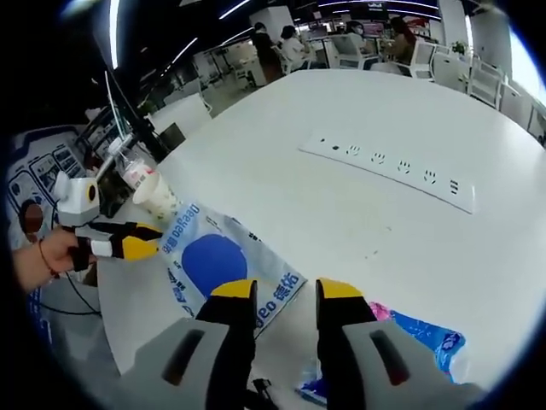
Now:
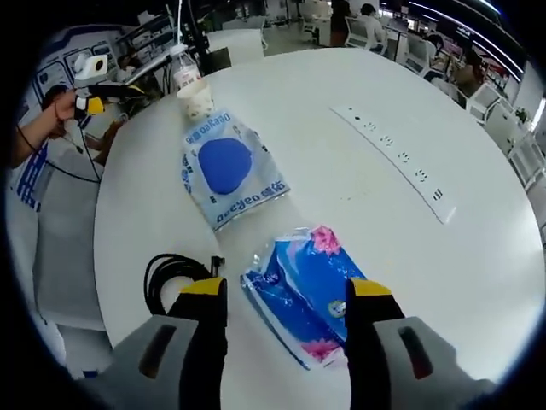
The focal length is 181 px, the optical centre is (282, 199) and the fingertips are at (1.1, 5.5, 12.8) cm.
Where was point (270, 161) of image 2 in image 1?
[266, 251]
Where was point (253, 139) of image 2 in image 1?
[235, 228]
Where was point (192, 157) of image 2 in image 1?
[177, 270]
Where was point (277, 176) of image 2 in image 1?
[283, 267]
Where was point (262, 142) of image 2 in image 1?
[246, 228]
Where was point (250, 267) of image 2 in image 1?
[303, 381]
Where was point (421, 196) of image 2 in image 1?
[440, 199]
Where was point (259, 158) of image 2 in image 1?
[252, 250]
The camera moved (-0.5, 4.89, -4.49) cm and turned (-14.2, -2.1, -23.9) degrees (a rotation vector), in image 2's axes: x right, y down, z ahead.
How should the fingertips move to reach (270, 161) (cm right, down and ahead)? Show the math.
Same point in image 1: (266, 251)
Lens distortion: small
Corrected for the turn = (266, 251) rotated by (14.2, 2.1, 23.9) degrees = (263, 197)
Disparity in y = 197 − 161 = 36 px
Pixels from centre = 197 − 199 = -2 px
Depth = (focal length × move down − pixels from centre × move ahead) / disparity = (181 × 4.89 − (-2) × (-4.49)) / 36 = (885.09 − 8.98) / 36 = 876.11 / 36 = 24.3 cm
Right of the camera = (x − centre x) × depth / focal length = (270 − 282) × 24.3 / 181 = -1.6 cm
Down from the camera = (y − centre y) × depth / focal length = (161 − 199) × 24.3 / 181 = -5.1 cm
From the fingertips = (right, down, depth) − fingertips = (-1.6, -5.1, 24.3) − (1.1, 5.5, 12.8) = (-2.7, -10.6, 11.5) cm
Between the fingers? no
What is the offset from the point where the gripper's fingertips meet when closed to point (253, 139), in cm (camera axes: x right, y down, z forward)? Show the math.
Same point in image 1: (235, 228)
Lens distortion: too large to triangulate
Depth by eye ≈ 25.9 cm
Right of the camera ≈ -4.3 cm
Down from the camera ≈ -9.0 cm
From the fingertips = (right, down, depth) − fingertips = (-4.3, -9.0, 25.9) − (1.1, 5.5, 12.8) = (-5.4, -14.5, 13.1) cm
Between the fingers? no
